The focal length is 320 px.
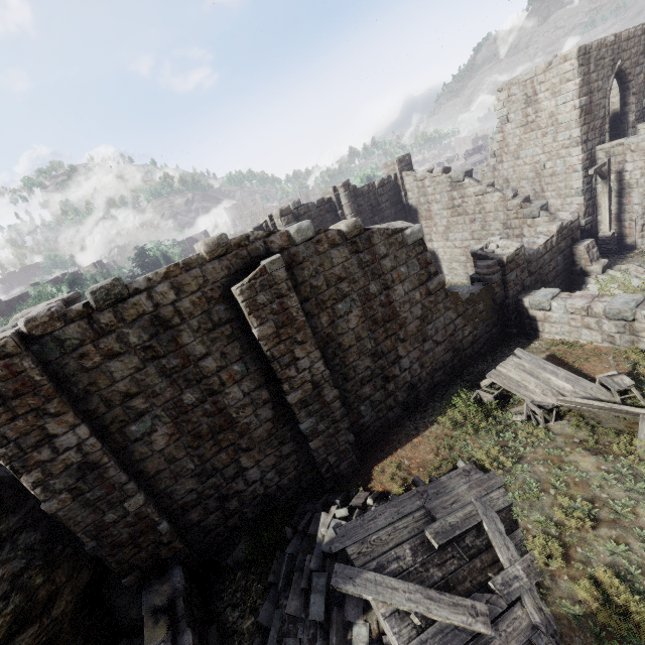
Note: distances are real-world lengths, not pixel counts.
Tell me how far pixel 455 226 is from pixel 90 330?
61.0ft

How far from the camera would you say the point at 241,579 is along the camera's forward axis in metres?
8.00

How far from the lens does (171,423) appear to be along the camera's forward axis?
7344 millimetres

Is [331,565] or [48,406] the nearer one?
[48,406]

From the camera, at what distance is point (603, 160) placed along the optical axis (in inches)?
606

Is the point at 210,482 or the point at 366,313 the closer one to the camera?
the point at 210,482

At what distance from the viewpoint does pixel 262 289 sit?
7.42 metres

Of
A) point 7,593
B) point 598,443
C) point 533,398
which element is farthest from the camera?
point 533,398

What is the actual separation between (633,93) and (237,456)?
2495 cm

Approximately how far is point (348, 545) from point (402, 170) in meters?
20.4

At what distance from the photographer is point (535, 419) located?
8898 millimetres

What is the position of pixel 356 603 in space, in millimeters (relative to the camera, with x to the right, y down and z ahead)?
(637, 5293, 6082)

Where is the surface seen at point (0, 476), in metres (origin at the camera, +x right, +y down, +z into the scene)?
(-6.75, 3.22, 6.76)

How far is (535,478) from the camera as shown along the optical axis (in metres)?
7.54

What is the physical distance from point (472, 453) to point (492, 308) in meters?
6.07

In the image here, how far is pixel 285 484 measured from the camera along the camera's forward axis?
9.20 m

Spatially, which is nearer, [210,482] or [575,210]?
[210,482]

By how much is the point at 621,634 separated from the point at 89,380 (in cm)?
983

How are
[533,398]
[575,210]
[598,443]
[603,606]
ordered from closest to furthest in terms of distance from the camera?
[603,606] → [598,443] → [533,398] → [575,210]

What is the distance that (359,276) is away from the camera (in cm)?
919

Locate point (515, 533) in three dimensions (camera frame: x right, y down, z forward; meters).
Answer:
(3.94, 4.31, 6.59)

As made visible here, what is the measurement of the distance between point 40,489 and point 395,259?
9.76 m

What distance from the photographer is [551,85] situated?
52.5 ft
